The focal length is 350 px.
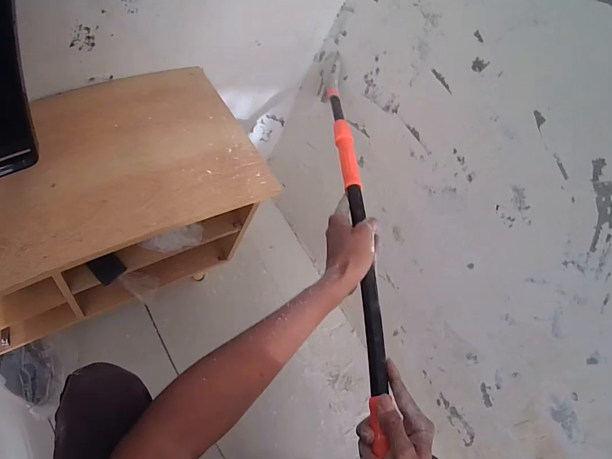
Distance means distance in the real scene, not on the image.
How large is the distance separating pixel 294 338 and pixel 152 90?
43.3cm

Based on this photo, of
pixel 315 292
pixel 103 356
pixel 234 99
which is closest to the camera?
pixel 315 292

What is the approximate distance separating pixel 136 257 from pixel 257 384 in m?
0.260

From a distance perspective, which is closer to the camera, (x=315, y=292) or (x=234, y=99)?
(x=315, y=292)

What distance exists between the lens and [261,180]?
1.564 feet

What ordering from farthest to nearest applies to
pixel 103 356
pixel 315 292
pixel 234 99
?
1. pixel 234 99
2. pixel 103 356
3. pixel 315 292

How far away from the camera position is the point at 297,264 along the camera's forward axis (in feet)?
2.994

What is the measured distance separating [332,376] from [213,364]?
1.766 ft

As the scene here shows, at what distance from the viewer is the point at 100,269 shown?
0.434 meters

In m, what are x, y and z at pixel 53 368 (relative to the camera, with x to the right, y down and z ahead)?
(-0.442, 0.239, 0.465)

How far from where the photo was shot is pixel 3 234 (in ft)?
0.969

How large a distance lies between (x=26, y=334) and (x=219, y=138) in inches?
18.33

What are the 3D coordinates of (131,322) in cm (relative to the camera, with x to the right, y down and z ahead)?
(-35.6, 18.7, 63.9)

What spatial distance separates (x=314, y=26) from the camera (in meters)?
0.619

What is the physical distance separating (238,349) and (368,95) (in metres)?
0.521

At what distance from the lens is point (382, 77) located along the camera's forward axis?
599mm

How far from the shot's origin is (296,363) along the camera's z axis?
0.759m

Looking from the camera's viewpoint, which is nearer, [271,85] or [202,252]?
[202,252]

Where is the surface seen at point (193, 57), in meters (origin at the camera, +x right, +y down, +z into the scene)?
(-0.194, -0.316, 0.557)

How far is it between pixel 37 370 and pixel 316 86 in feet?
2.632

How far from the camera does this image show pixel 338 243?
44.2cm

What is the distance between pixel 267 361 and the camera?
33.4 centimetres
